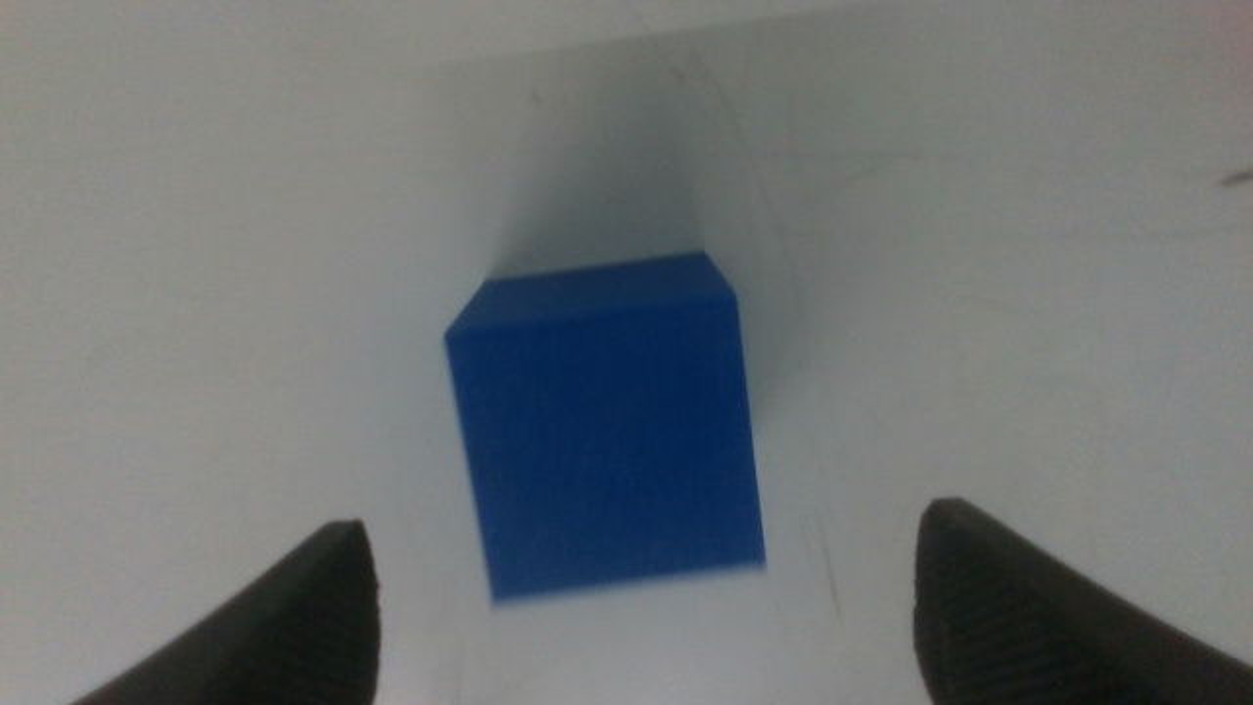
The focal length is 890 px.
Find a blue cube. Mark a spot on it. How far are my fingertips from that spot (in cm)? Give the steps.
Where the fingertips would meet: at (655, 583), depth ≈ 11.9 cm
Blue cube: at (609, 431), depth ≈ 14.5 cm
Forward = object depth - fingertip depth = 14.5 - 11.9 = 2.6 cm
Right of the fingertips ≈ -0.7 cm
Down from the fingertips ≈ -1.8 cm
Straight-line distance = √(forward² + right² + down²) = √(2.6² + (-0.7)² + (-1.8)²) = 3.2 cm
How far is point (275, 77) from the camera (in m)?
0.18
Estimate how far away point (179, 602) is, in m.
0.20
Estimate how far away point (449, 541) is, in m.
0.20
